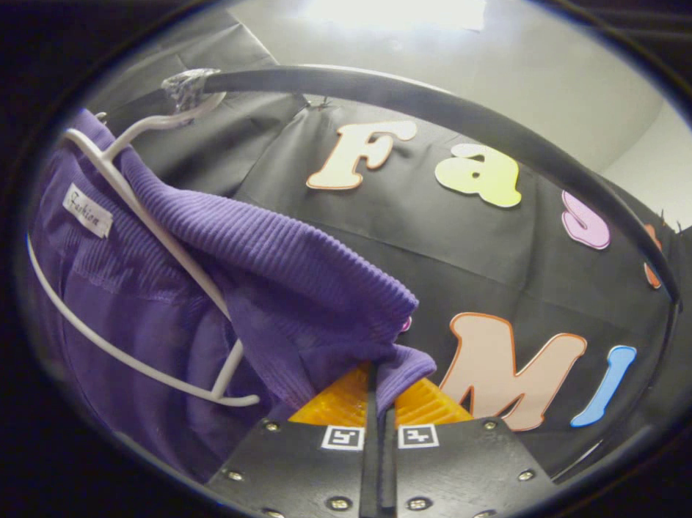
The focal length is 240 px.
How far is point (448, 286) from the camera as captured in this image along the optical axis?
413 mm

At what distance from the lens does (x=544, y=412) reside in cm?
24.7

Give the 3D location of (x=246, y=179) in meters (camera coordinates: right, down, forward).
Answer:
(-0.321, -0.280, 0.649)

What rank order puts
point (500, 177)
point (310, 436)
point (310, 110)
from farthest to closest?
point (310, 110), point (500, 177), point (310, 436)

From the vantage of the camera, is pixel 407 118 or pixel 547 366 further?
pixel 407 118

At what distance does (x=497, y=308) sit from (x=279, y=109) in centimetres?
101.7

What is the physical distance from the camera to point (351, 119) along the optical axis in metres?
0.75

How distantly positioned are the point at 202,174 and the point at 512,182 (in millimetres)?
861

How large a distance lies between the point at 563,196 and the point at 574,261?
0.25 meters

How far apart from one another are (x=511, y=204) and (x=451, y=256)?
250mm

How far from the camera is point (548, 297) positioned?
1.130 ft

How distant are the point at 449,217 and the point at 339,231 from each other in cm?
25.4

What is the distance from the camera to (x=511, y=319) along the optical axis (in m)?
0.35

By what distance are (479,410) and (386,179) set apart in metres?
0.65

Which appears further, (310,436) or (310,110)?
(310,110)

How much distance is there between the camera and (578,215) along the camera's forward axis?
15.61 inches

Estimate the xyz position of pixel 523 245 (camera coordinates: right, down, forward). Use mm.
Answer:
(390, -37, 409)

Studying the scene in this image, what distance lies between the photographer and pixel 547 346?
30.2cm

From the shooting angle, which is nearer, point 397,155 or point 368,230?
point 368,230

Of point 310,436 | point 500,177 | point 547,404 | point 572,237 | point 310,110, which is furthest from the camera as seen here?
point 310,110

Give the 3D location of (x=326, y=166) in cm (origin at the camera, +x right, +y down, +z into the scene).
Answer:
(-6.6, -30.8, 64.1)

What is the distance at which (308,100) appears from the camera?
0.83 metres

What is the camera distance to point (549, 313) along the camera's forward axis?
33.1 centimetres
